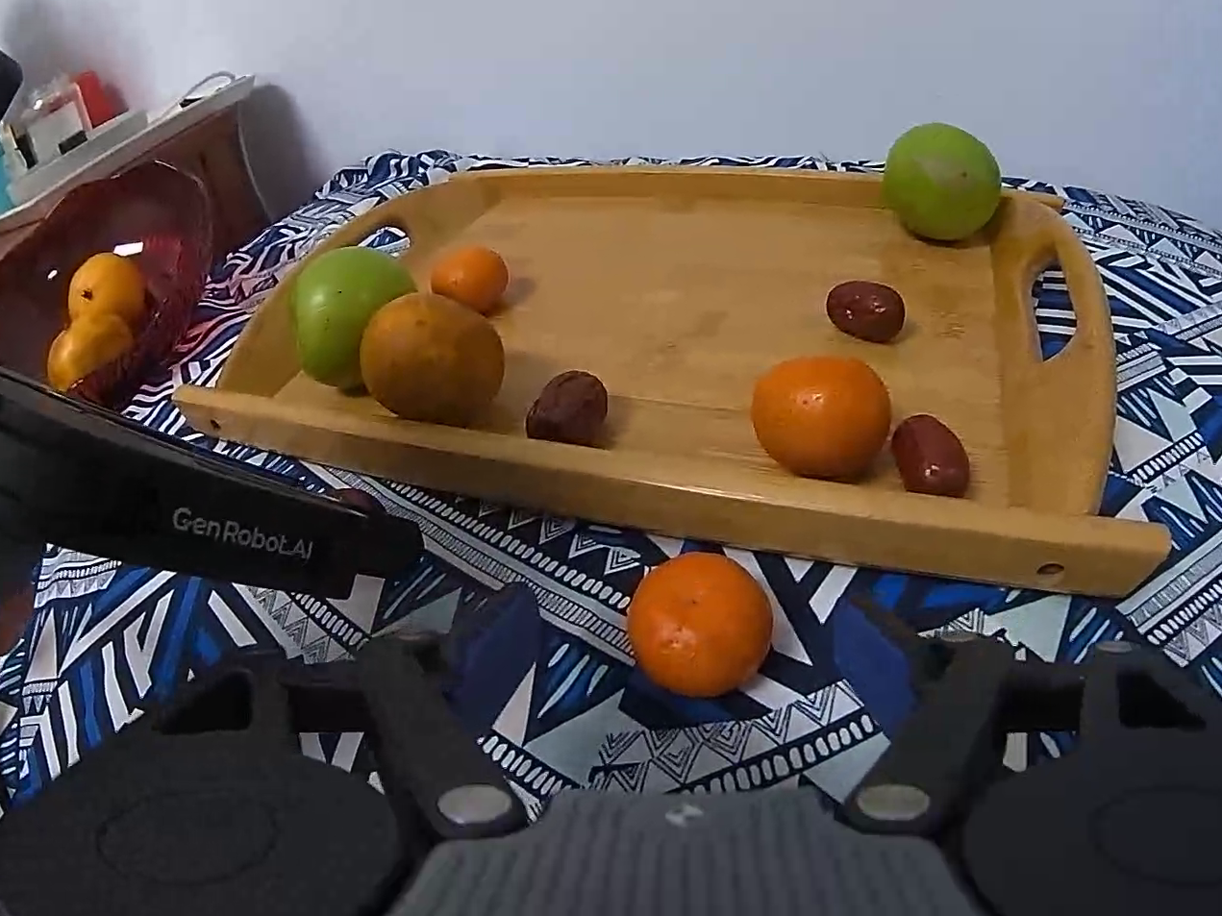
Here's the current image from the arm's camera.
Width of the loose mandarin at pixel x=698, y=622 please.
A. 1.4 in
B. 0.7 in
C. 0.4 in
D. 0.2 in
A.
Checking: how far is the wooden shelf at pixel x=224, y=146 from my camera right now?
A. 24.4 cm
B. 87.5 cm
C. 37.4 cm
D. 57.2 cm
D.
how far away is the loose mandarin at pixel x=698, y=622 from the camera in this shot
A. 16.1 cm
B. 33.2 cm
A.
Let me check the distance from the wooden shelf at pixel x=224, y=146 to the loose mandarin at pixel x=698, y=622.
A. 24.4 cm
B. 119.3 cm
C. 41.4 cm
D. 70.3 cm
D.
